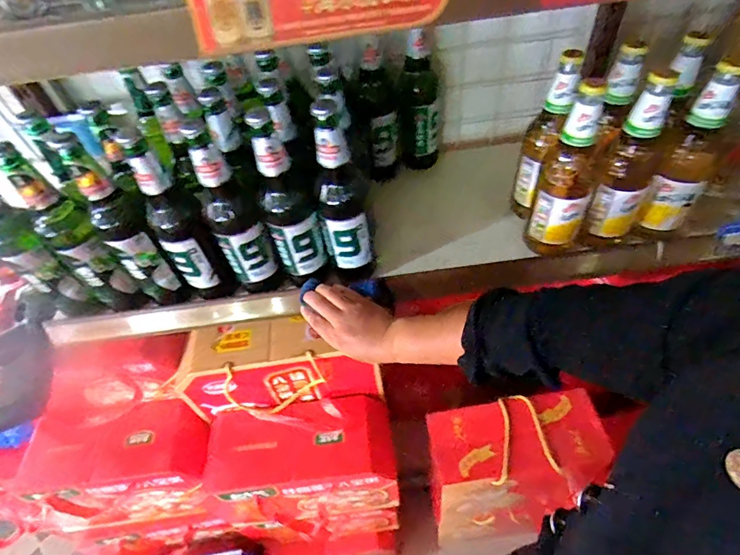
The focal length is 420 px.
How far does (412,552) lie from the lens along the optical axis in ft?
3.799

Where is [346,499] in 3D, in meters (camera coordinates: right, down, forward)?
(-0.045, 0.415, 0.787)

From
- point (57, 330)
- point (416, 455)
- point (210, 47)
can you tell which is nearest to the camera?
point (210, 47)

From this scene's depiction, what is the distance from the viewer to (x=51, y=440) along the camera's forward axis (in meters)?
0.783

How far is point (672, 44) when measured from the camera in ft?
1.549

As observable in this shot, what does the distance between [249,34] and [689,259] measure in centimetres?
62.8

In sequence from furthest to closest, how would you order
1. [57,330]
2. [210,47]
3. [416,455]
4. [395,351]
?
[416,455]
[57,330]
[395,351]
[210,47]

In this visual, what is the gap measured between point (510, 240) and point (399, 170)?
0.796ft

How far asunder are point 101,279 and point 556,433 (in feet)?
2.452

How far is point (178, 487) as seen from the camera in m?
0.763

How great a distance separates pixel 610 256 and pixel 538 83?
324 mm

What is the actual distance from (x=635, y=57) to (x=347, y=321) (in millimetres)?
455

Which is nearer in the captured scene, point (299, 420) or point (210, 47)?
point (210, 47)

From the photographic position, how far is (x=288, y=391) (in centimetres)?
74.1

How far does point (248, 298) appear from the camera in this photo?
0.626 metres

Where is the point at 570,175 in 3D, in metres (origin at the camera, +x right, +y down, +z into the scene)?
(0.237, -0.120, 0.497)

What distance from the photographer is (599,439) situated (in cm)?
70.1

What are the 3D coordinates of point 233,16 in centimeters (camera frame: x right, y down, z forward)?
(-10.7, -20.4, 32.9)

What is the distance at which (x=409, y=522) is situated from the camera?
1156mm

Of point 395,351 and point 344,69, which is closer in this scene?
point 395,351

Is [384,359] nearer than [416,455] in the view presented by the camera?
Yes

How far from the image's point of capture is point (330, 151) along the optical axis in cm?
46.8
